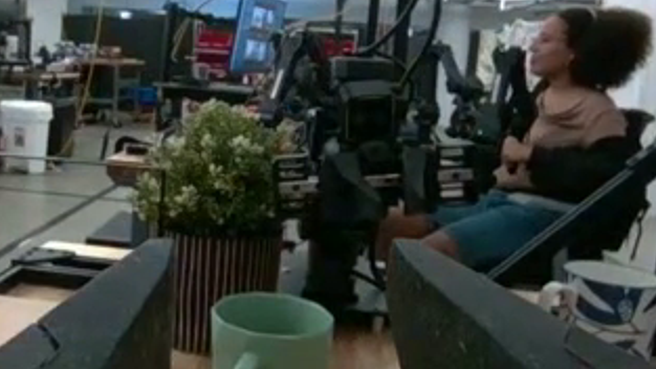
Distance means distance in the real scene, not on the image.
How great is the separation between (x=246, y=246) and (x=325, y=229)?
14.0cm

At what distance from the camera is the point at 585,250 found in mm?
770

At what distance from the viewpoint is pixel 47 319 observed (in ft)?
0.24

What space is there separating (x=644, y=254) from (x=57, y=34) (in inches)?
201.53

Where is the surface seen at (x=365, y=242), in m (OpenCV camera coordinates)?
(0.038, 0.064, 0.779)

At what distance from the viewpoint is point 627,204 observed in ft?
2.49

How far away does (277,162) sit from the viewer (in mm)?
607

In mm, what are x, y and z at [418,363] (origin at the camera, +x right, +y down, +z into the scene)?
(12, 25, 98)

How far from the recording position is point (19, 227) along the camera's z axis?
344.5cm

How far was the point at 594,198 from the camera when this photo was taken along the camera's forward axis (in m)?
0.76

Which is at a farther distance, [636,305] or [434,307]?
[636,305]

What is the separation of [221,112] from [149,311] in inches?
22.93

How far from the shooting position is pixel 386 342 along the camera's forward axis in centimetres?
71.0

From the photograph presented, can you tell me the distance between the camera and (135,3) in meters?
5.14

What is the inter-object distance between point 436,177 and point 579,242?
22.5 centimetres

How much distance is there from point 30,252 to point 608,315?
2.125 feet

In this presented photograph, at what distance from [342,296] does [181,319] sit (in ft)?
0.64

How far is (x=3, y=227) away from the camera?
134.42 inches

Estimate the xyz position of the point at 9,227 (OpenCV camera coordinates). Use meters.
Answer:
(-1.698, 0.233, 3.426)

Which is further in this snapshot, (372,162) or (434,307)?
(372,162)
